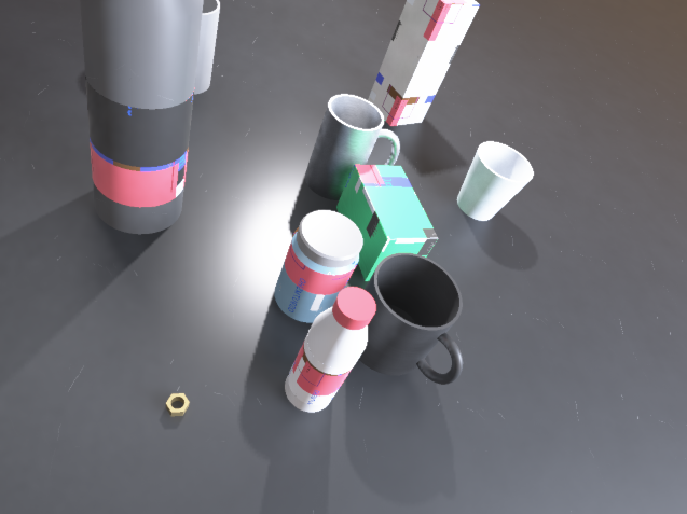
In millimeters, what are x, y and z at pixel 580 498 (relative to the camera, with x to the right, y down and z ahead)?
(226, 230, 491)

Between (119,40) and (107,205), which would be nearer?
(119,40)

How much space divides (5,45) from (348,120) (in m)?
0.446

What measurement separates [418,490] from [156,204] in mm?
362

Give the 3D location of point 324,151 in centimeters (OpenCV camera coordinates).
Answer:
(-2.3, -12.5, 61.2)

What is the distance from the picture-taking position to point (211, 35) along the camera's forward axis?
661 millimetres

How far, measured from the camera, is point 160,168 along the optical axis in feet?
1.562

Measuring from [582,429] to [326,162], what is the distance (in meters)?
0.410

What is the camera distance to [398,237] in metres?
0.538

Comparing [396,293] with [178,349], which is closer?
[178,349]

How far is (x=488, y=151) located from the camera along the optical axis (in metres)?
0.707

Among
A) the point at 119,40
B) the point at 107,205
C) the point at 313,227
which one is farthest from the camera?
the point at 107,205

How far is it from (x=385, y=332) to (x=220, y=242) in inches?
8.24

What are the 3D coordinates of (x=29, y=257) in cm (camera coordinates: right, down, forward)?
(-29.1, 0.0, 47.8)

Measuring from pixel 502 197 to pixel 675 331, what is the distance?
0.300 metres

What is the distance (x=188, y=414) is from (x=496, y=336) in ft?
1.140

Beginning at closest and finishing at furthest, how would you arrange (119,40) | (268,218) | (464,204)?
1. (119,40)
2. (268,218)
3. (464,204)

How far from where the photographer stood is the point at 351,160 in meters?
0.608

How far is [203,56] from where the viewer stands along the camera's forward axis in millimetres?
673

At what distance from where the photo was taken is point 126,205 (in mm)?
499

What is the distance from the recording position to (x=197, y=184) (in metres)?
0.601

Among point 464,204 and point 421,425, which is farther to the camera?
point 464,204

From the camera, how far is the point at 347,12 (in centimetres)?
102.9
